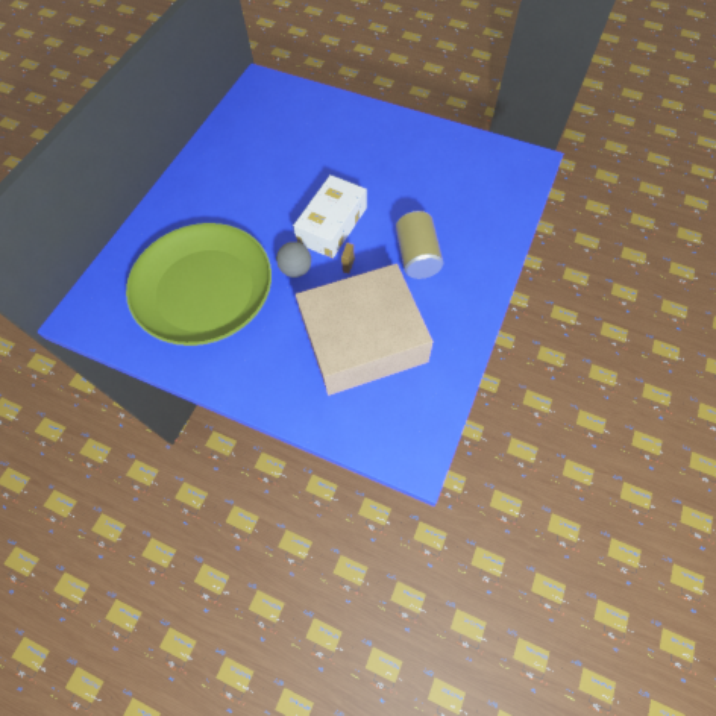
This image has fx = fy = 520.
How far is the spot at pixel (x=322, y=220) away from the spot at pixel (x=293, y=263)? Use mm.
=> around 110 mm
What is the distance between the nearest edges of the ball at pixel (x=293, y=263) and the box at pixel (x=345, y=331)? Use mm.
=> around 74 mm
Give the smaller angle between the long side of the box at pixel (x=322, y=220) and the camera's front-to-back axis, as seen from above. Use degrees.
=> around 31°
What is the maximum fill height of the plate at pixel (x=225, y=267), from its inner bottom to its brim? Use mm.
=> around 31 mm
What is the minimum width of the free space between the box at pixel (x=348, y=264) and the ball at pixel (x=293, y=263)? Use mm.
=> around 58 mm
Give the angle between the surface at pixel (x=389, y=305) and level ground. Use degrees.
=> around 0°
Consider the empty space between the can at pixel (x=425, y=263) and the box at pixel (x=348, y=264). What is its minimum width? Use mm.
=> around 87 mm
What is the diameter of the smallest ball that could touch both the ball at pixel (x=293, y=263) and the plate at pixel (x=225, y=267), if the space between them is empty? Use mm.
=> around 12 mm
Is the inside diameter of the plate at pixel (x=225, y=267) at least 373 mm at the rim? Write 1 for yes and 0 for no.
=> 0
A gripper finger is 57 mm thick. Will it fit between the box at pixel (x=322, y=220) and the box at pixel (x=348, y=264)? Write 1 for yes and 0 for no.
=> 0
